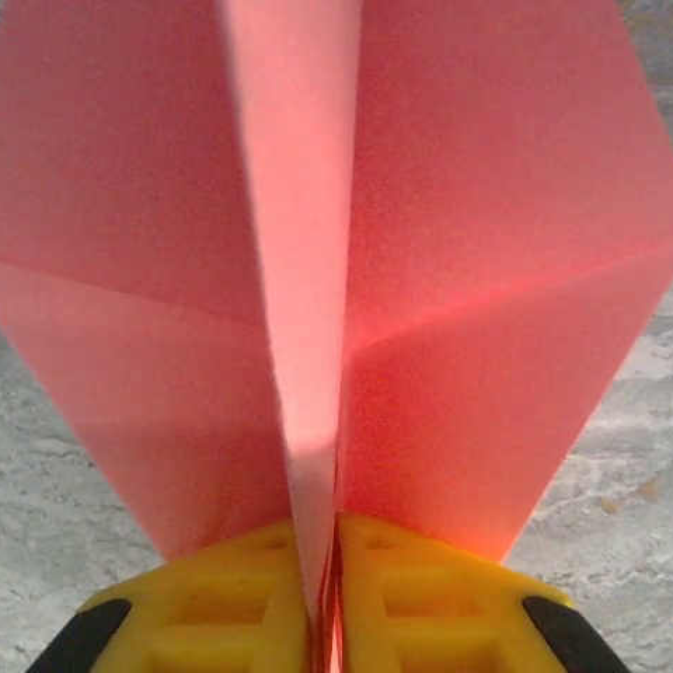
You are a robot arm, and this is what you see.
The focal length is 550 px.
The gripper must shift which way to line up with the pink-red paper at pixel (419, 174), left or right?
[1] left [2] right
2
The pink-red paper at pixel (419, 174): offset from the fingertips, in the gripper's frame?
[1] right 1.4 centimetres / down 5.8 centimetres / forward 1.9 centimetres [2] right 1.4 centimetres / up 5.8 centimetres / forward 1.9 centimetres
2
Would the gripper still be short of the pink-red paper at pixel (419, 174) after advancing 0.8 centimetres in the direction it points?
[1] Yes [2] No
1
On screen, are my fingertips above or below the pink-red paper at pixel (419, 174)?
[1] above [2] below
2
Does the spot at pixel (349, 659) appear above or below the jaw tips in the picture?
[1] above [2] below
2
